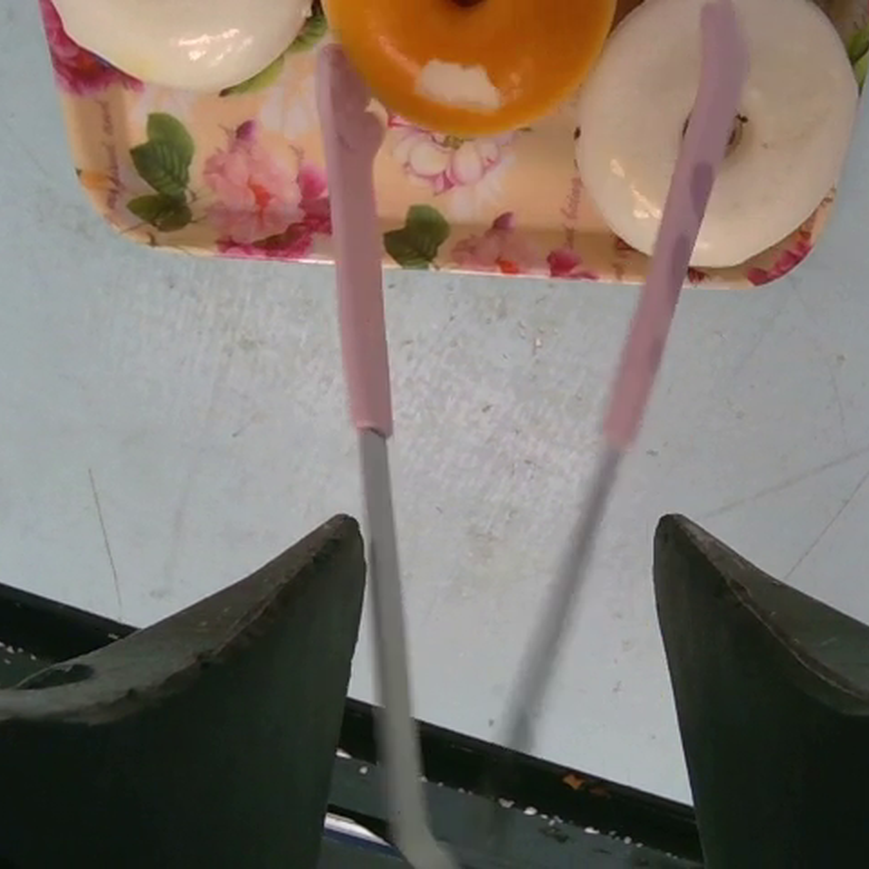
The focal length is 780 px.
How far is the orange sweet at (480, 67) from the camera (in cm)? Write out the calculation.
Actual span ≈ 5.6 cm
Opposite edges: (357, 67), (591, 67)
Apparent span = 591 - 357 = 234 px
Distance = focal length · actual span / apparent span = 780 · 5.6 / 234 = 18.7 cm
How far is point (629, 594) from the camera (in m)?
0.311
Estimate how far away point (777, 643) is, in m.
0.084
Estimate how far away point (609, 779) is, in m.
0.369
